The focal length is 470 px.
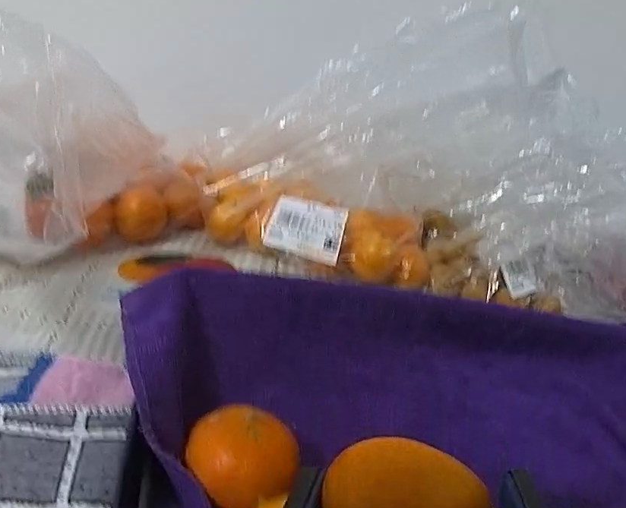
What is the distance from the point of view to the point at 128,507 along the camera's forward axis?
0.12m

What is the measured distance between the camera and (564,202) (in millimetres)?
311

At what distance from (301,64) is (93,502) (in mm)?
343

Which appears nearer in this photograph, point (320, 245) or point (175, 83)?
point (320, 245)

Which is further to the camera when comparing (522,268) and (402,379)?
(522,268)

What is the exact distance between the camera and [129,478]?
0.13 metres

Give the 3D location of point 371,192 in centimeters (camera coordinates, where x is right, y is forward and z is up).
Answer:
(4.1, 33.1, 4.4)

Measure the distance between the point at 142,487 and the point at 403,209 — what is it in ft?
0.86

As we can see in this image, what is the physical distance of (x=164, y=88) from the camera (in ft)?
1.23

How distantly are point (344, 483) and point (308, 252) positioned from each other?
0.757 ft

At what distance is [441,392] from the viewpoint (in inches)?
9.01

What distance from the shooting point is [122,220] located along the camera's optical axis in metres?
0.31

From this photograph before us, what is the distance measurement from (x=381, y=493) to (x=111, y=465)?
4.83 inches

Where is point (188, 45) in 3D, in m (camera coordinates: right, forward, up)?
(-0.112, 0.361, 0.179)

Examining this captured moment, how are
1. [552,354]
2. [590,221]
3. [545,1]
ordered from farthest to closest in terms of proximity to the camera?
[545,1] > [590,221] > [552,354]

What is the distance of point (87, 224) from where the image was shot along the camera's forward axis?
295 mm

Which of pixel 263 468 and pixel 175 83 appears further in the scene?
pixel 175 83

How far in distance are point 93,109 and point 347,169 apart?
0.18 meters

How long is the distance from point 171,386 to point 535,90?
1.229ft

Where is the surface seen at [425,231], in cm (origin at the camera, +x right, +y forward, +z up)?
(8.5, 35.0, 1.8)

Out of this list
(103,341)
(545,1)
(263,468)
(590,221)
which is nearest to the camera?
(263,468)

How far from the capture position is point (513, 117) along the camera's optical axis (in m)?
0.35

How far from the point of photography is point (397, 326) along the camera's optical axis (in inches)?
9.73
